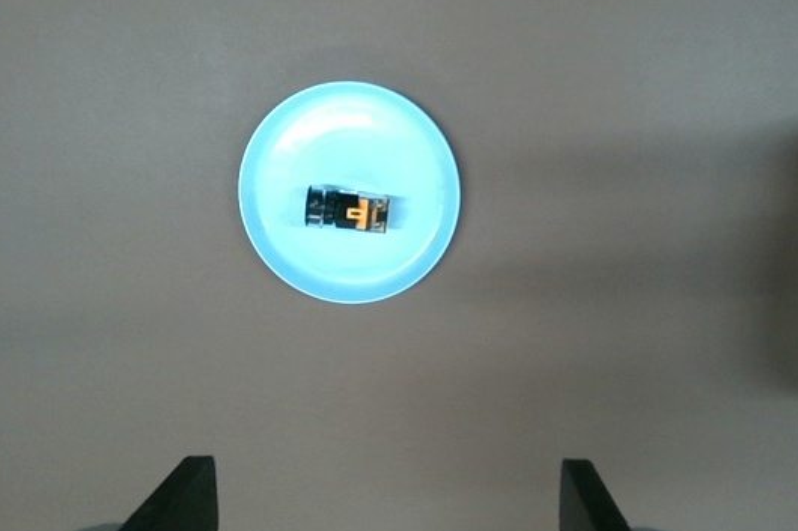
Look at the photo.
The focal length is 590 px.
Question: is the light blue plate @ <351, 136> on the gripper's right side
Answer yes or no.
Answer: no

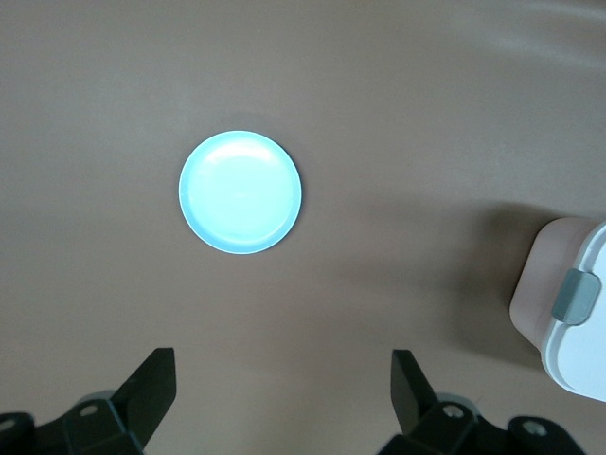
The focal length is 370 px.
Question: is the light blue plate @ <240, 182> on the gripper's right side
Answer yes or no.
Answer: no

